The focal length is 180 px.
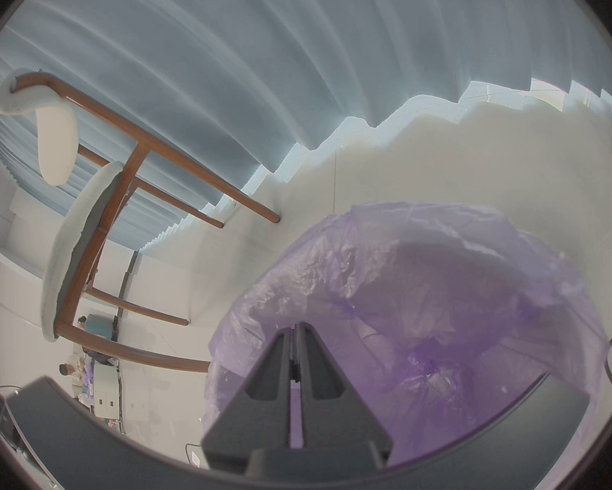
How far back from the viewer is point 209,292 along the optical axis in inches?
24.12

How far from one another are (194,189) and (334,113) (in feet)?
2.155

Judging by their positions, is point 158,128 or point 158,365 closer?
point 158,365

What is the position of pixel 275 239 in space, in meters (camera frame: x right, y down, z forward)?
(-0.085, -0.015, 0.507)

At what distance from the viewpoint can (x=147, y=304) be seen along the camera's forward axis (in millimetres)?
1082

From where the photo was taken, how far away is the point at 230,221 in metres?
0.705

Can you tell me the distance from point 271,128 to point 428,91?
47.3 cm

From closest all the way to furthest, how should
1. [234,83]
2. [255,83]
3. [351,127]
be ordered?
[255,83] < [234,83] < [351,127]

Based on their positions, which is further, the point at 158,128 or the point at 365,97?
the point at 158,128

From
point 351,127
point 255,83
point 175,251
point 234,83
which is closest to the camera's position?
point 255,83

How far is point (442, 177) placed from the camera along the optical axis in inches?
11.75

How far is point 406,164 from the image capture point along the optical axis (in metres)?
0.356

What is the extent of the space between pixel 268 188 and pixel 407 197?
0.472 metres

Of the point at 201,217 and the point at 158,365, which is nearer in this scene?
the point at 158,365

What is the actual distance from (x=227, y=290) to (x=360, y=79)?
68.0cm

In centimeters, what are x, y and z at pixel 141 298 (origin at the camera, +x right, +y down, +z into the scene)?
(-149.4, 51.0, 125.5)

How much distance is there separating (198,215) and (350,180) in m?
0.585

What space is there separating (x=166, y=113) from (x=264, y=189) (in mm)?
440

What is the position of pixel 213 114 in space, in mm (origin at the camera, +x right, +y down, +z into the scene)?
(-259, -367, 402)

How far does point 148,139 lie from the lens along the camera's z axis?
0.806 ft

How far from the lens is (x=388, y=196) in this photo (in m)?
0.357

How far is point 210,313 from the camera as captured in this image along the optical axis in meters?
0.561

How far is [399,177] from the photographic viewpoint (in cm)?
35.8
